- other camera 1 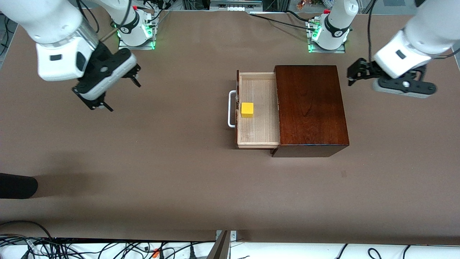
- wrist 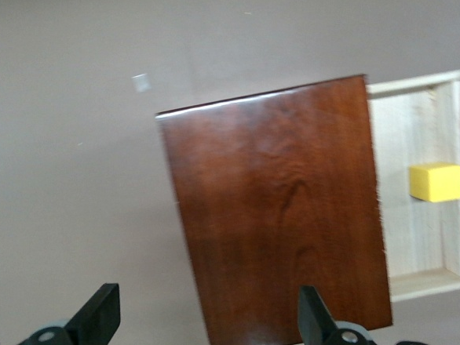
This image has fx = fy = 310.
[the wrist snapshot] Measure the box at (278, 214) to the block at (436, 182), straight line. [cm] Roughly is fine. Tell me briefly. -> Around 24 cm, point to point.
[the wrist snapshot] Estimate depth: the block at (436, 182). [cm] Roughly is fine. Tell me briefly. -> Approximately 43 cm.
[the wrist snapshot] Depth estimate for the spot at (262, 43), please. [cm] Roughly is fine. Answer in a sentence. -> The spot at (262, 43) sits about 55 cm away.
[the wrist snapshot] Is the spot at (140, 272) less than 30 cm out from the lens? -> No.
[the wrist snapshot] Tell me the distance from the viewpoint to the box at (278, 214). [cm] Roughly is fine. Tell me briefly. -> Around 39 cm.
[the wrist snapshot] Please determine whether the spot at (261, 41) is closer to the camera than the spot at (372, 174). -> No.
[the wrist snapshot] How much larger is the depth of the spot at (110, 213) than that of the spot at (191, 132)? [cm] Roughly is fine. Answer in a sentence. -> Depth difference is 23 cm.
